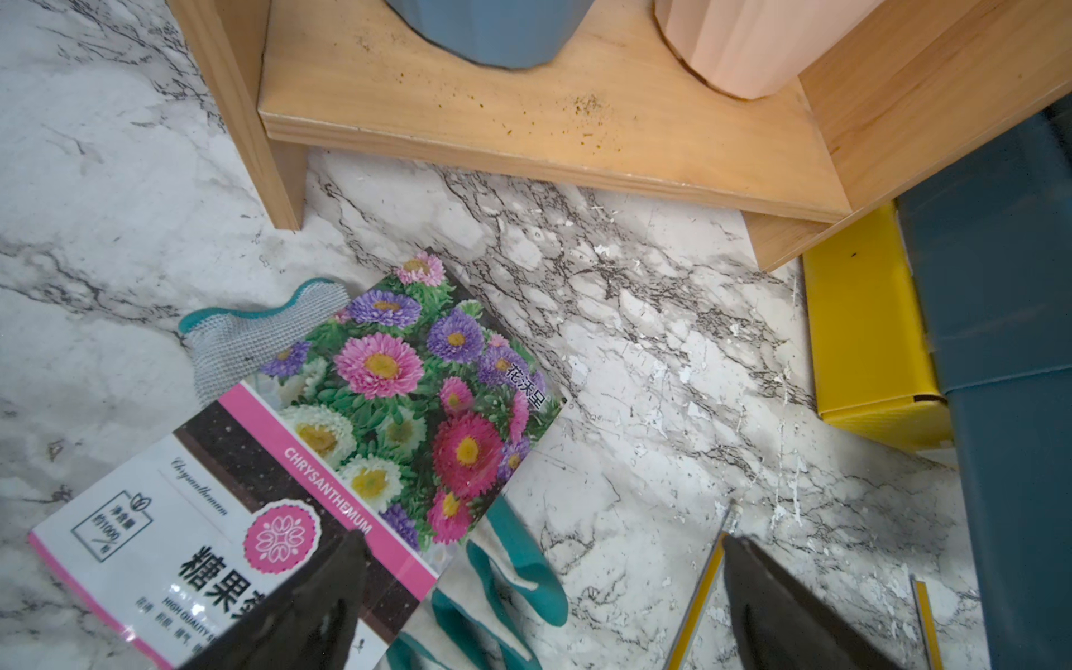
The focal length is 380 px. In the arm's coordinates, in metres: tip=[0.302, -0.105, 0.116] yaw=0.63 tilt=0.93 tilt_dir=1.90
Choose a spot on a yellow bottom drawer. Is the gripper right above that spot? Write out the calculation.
Yellow bottom drawer: at (865, 336)
Spot straight below the gripper: (471, 536)
Error right in the picture ~ 0.263 m
Error up in the picture ~ 0.115 m
Picture right, in the arm's axes = (cos(yaw), sin(yaw)) = (cos(0.63), sin(0.63)) = (0.808, 0.589)
Picture up, in the arm's axes = (-sin(yaw), cos(yaw)) = (-0.589, 0.808)
Move = error right * picture right + error up * picture up = 0.263 * (0.808, 0.589) + 0.115 * (-0.589, 0.808) = (0.145, 0.248) m
Target = tip + move = (0.302, -0.105) + (0.145, 0.248) = (0.447, 0.143) m
Length of the move = sqrt(0.145**2 + 0.248**2) = 0.287 m
Lined up (within 0.02 m)? 0.287 >= 0.02, so no
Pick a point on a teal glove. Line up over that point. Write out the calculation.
Teal glove: at (522, 557)
Spot straight below the gripper: (471, 536)
Error right in the picture ~ 0.026 m
Error up in the picture ~ -0.009 m
Picture right, in the arm's axes = (cos(yaw), sin(yaw)) = (cos(0.63), sin(0.63)) = (0.808, 0.589)
Picture up, in the arm's axes = (-sin(yaw), cos(yaw)) = (-0.589, 0.808)
Move = error right * picture right + error up * picture up = 0.026 * (0.808, 0.589) + (-0.009) * (-0.589, 0.808) = (0.026, 0.008) m
Target = tip + move = (0.302, -0.105) + (0.026, 0.008) = (0.328, -0.097) m
Length of the move = sqrt(0.026**2 + 0.008**2) = 0.027 m
Lined up to begin with (within 0.02 m)? 0.027 >= 0.02, so no
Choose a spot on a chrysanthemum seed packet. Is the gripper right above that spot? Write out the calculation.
Chrysanthemum seed packet: at (325, 440)
Spot straight below the gripper: (471, 536)
Error right in the picture ~ -0.063 m
Error up in the picture ~ 0.035 m
Picture right, in the arm's axes = (cos(yaw), sin(yaw)) = (cos(0.63), sin(0.63)) = (0.808, 0.589)
Picture up, in the arm's axes = (-sin(yaw), cos(yaw)) = (-0.589, 0.808)
Move = error right * picture right + error up * picture up = -0.063 * (0.808, 0.589) + 0.035 * (-0.589, 0.808) = (-0.072, -0.009) m
Target = tip + move = (0.302, -0.105) + (-0.072, -0.009) = (0.230, -0.114) m
Length of the move = sqrt((-0.072)**2 + (-0.009)**2) = 0.073 m
Lined up (within 0.02 m)? 0.073 >= 0.02, so no
